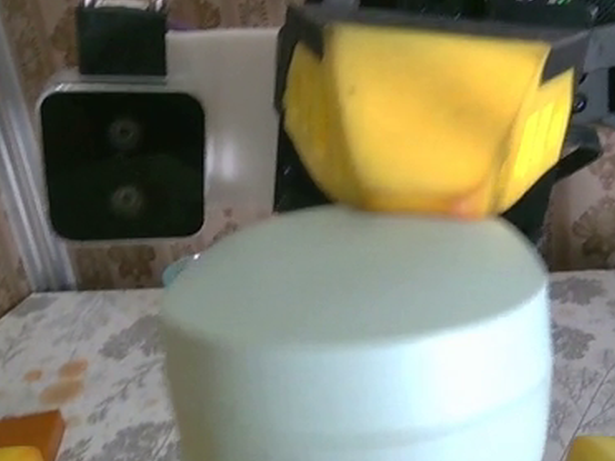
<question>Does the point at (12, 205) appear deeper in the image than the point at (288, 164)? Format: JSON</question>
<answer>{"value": true}</answer>
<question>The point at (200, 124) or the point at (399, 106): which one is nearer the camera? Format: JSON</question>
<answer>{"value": "point at (399, 106)"}</answer>
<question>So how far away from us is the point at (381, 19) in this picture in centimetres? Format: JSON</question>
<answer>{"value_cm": 11}</answer>
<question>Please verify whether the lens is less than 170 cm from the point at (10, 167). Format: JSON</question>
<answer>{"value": true}</answer>
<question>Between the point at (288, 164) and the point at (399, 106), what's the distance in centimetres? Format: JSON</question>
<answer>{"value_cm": 7}</answer>
